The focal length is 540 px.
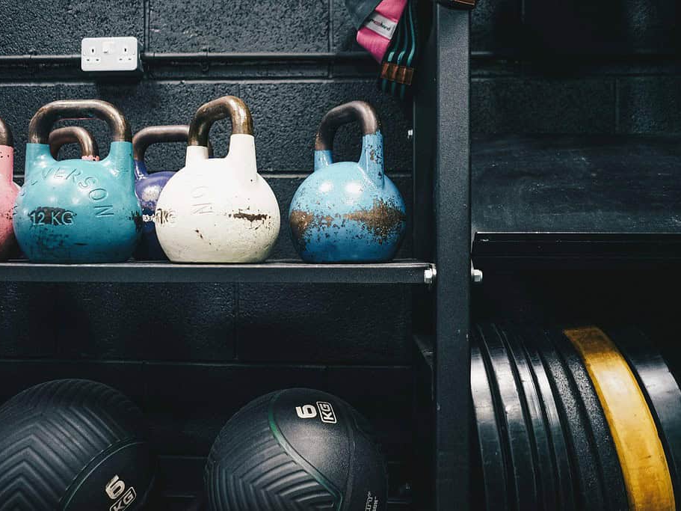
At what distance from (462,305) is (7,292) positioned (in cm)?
126

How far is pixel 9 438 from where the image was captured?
94 cm

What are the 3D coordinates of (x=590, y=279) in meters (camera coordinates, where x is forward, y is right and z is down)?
(1.36, 0.63, 0.06)

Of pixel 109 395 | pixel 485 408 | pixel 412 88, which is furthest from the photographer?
pixel 412 88

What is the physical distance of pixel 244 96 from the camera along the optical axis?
1.41 meters

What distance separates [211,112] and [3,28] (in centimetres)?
86

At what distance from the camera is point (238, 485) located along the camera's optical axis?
2.95ft

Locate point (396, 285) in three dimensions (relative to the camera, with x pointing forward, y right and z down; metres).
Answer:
(1.39, 0.15, 0.08)

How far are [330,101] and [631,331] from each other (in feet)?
2.88

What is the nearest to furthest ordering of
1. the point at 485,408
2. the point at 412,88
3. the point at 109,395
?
the point at 485,408 < the point at 109,395 < the point at 412,88

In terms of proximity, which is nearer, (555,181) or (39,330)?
(555,181)

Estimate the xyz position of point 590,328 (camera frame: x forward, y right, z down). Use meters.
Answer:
(1.04, 0.48, 0.14)

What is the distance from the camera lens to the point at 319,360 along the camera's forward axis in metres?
1.41

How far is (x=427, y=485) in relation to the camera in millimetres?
992

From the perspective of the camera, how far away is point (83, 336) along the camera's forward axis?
144cm

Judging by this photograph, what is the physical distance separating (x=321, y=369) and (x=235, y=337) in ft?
0.80

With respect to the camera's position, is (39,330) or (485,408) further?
(39,330)

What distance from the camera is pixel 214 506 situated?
36.4 inches

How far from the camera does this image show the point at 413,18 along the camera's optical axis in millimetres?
1195

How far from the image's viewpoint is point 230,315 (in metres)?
1.42

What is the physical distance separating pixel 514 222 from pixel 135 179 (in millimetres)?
770

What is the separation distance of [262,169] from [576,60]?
84cm
